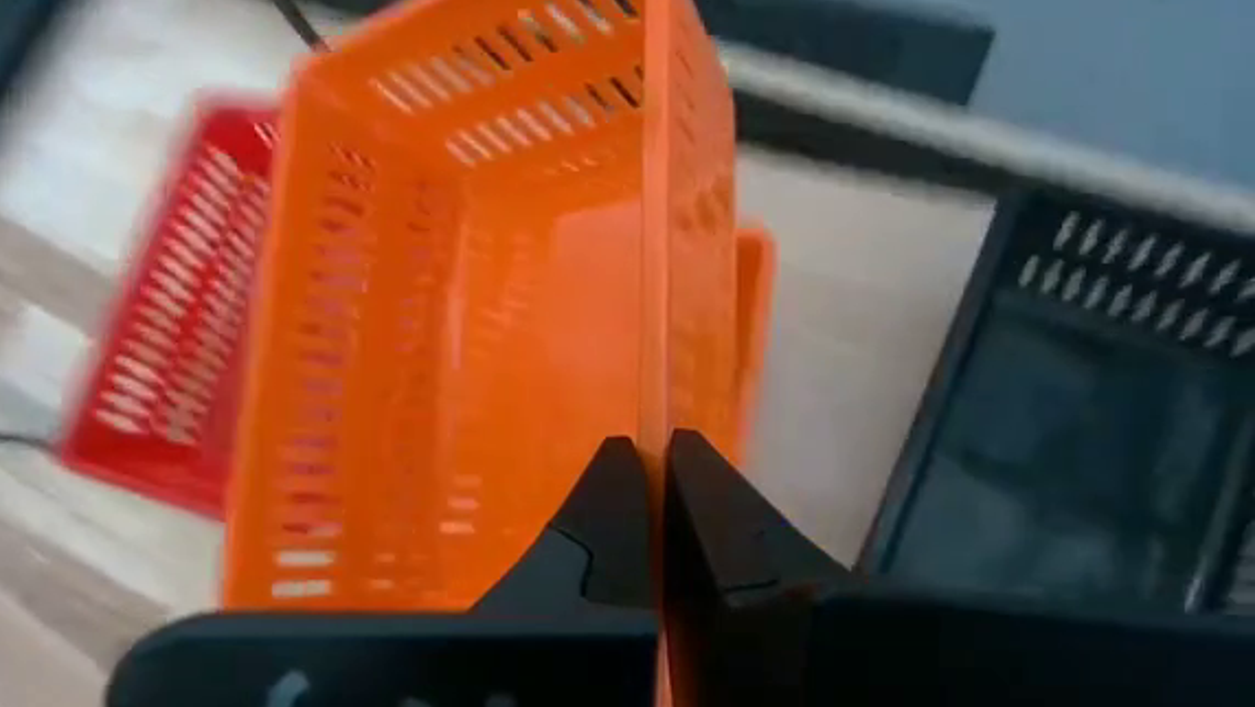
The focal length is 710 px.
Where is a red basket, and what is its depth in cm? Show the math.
Position in the image: (150, 429)
Edges: (138, 490), (197, 115)
Apparent size = sqrt((197 - 138)^2 + (490 - 115)^2) = 380 px
Physical size ≈ 14.5 cm
Depth = focal length * physical size / apparent size = 710 * 14.5 / 380 = 27.1 cm
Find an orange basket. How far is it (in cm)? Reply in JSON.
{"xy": [496, 310], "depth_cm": 19.9}
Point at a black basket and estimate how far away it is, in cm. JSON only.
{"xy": [1067, 497], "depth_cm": 23.5}
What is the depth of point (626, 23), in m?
0.157
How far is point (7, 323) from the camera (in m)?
0.404
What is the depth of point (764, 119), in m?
0.317
